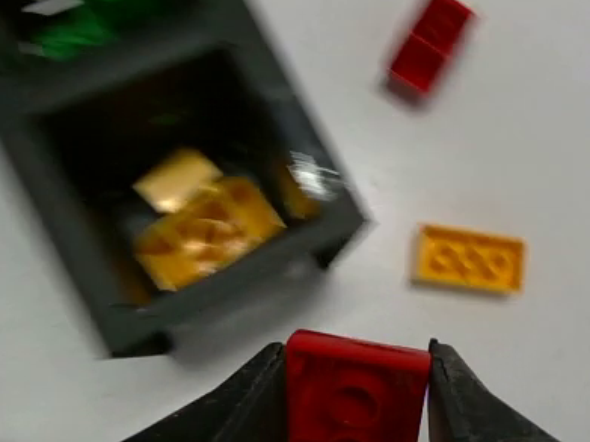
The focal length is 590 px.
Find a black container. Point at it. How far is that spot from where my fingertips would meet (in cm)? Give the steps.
Where the fingertips would meet: pixel (359, 357), depth ≈ 14.9 cm
Black container: pixel (88, 107), depth ≈ 21.6 cm
Forward = object depth - fingertip depth = 21.6 - 14.9 = 6.7 cm
Right of the fingertips ≈ -10.2 cm
Down from the fingertips ≈ -8.4 cm
Distance = √(forward² + right² + down²) = √(6.7² + (-10.2)² + (-8.4)²) = 14.8 cm
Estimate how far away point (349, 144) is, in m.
0.363
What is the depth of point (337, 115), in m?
0.363
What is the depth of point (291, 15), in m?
0.364
